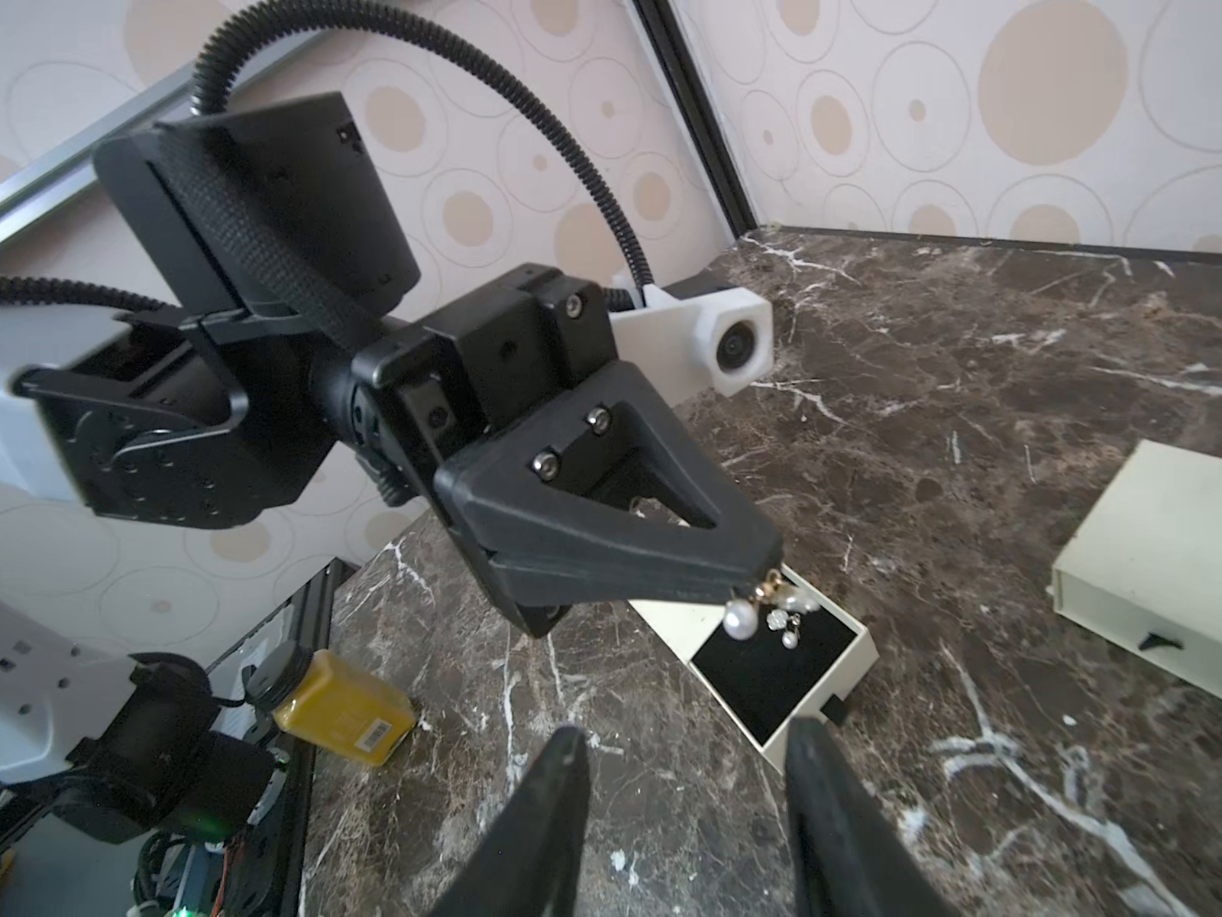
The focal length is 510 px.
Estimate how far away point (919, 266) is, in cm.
47.4
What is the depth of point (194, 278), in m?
0.156
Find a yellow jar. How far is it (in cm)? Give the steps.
Position in the image: (328, 701)
Endpoints: (260, 665), (398, 741)
Size in the image = sqrt((398 - 260)^2 + (741 - 665)^2) = 158 px
Real size: about 10.8 cm
Depth = focal length * real size / size in the image = 510 * 10.8 / 158 = 34.9 cm
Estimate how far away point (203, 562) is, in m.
0.621
